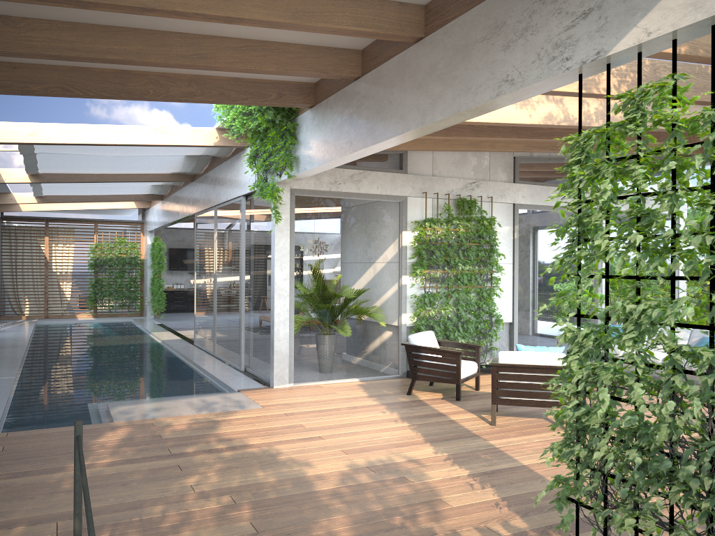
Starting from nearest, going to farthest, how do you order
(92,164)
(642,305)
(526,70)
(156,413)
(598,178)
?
(642,305) → (598,178) → (526,70) → (156,413) → (92,164)

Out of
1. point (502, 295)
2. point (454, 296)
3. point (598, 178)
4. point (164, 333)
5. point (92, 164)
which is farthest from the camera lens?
point (164, 333)

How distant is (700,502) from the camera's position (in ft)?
9.36

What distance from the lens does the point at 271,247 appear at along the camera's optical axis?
8.27m

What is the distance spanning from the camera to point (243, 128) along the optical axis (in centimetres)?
801

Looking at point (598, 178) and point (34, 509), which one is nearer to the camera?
point (598, 178)

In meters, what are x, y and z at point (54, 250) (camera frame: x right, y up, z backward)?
(-9.40, 0.55, -19.24)

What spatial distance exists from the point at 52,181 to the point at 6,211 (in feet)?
22.1

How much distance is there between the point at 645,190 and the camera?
307 cm

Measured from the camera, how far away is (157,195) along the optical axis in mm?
16846

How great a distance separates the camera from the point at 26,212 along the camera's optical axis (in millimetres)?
18811

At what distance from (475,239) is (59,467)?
256 inches

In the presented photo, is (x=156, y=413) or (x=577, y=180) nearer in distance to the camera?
(x=577, y=180)

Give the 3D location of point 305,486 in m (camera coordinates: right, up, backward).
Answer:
(-0.38, -1.59, -4.49)

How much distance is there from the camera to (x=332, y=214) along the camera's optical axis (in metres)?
8.59

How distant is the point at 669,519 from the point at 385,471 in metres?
2.28

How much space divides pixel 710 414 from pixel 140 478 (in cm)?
382

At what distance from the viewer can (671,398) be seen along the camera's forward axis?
2996mm

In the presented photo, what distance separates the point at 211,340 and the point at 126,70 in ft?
20.7

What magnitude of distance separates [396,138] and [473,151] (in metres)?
4.01

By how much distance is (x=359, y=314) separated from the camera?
28.8 ft

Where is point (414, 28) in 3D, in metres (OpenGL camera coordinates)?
(0.45, 1.88, -4.86)

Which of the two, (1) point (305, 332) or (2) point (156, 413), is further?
(1) point (305, 332)
